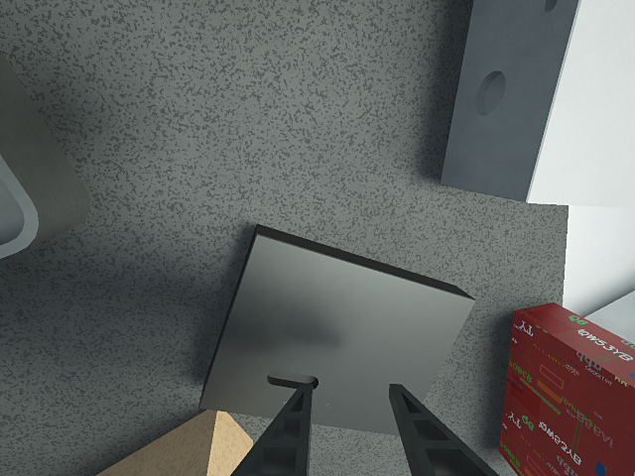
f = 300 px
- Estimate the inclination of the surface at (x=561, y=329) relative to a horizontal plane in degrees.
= 90
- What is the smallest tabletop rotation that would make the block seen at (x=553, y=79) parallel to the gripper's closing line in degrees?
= 85
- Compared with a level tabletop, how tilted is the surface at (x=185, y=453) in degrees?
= 90
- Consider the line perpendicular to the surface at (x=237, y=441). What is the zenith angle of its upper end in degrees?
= 90
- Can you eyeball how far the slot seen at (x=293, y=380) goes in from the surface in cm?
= 0.6
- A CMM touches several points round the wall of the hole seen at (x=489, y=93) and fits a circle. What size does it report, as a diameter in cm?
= 1.8
